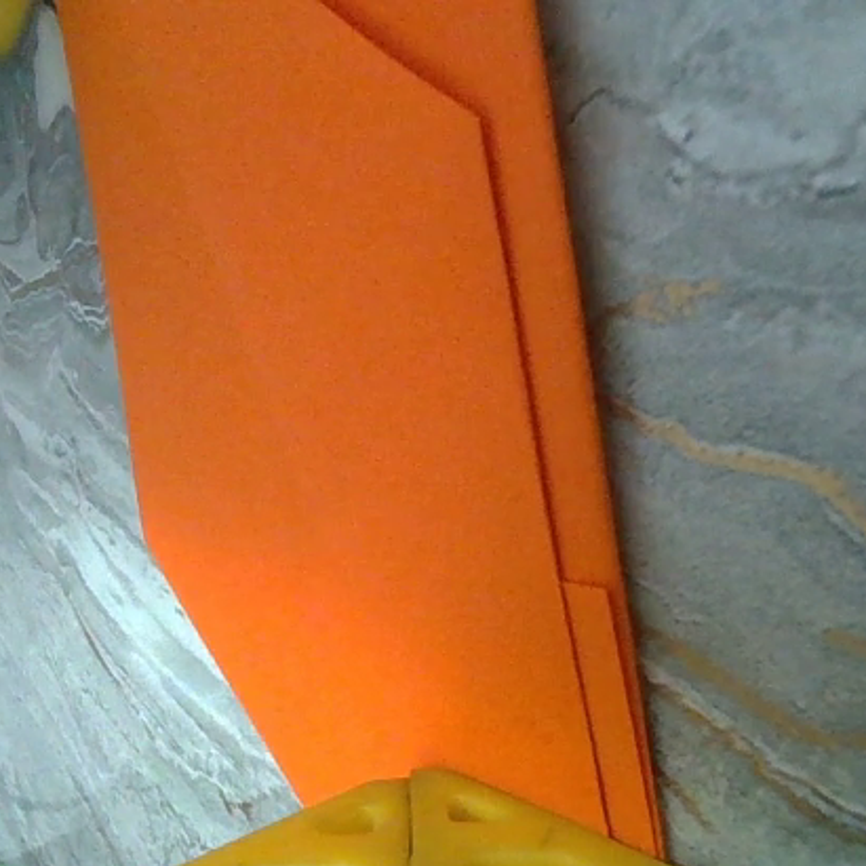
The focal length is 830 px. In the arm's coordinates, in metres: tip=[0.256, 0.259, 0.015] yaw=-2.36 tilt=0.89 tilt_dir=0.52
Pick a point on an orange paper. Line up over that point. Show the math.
Orange paper: at (338, 422)
Spot straight below the gripper: (439, 804)
Gap right in the image ~ -0.011 m
Gap up in the image ~ 0.044 m
Image right, in the arm's axes = (cos(yaw), sin(yaw)) = (cos(-2.36), sin(-2.36)) = (-0.710, -0.704)
Image up, in the arm's axes = (-sin(yaw), cos(yaw)) = (0.704, -0.710)
Move = gap right * image right + gap up * image up = -0.011 * (-0.710, -0.704) + 0.044 * (0.704, -0.710) = (0.039, -0.023) m
Target = tip + move = (0.256, 0.259) + (0.039, -0.023) = (0.295, 0.236) m
Distance to move = sqrt(0.039**2 + (-0.023)**2) = 0.045 m
Lined up before the move (within 0.02 m)? 0.045 >= 0.02, so no
